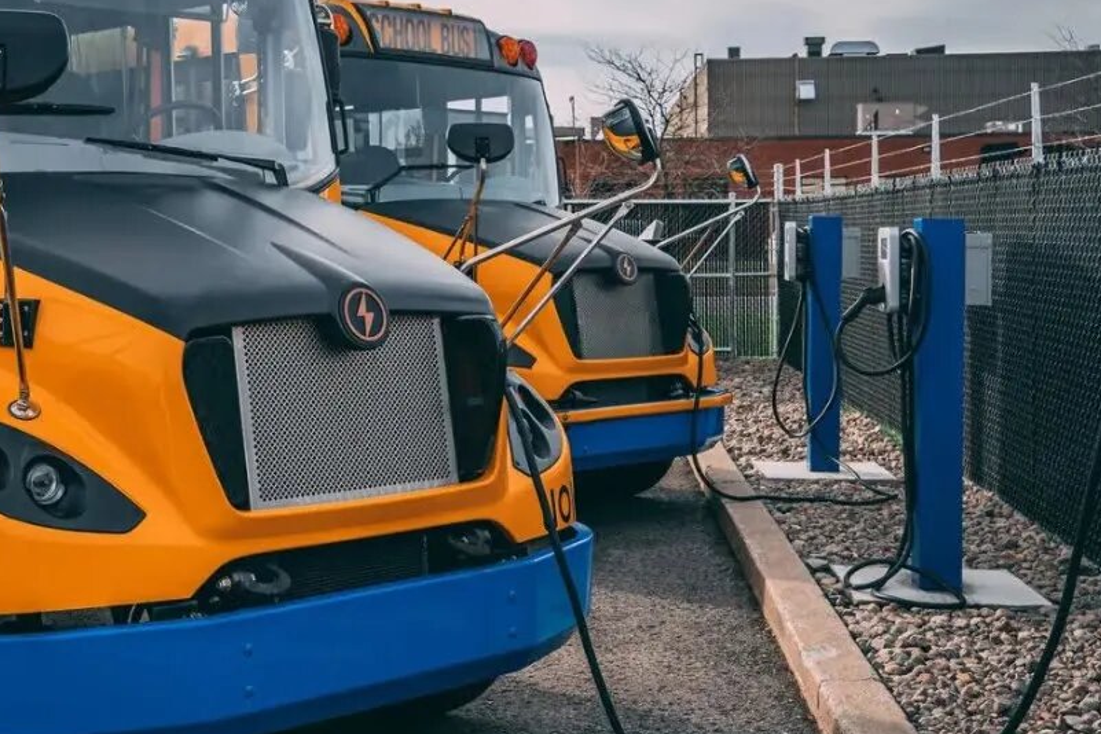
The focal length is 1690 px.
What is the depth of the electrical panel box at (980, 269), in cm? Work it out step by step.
Opposite edges: (979, 232), (978, 307)
Physical size: about 31.8 cm
Size in pixels = sqrt((979 - 978)^2 + (307 - 232)^2) = 75 px
Distance = focal length * physical size / size in pixels = 1690 * 31.8 / 75 = 716.6 cm
